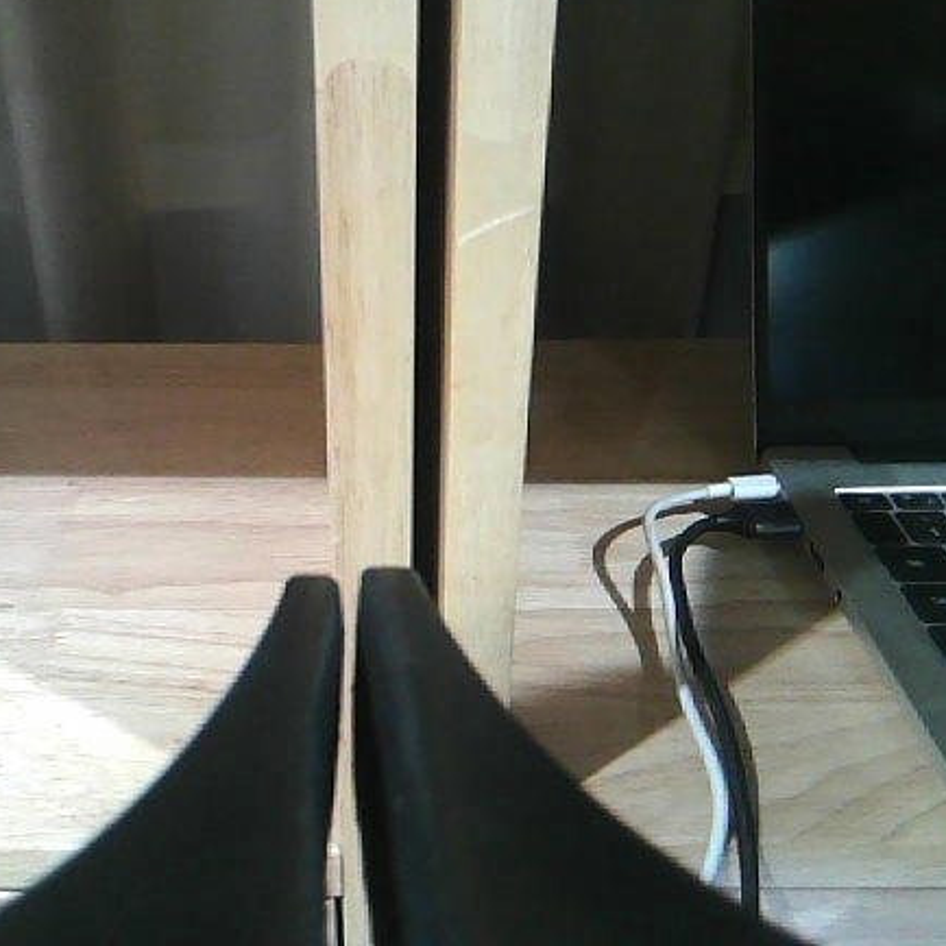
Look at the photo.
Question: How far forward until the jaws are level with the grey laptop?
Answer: Around 0.320 m to go.

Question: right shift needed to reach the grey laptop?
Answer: Yes.

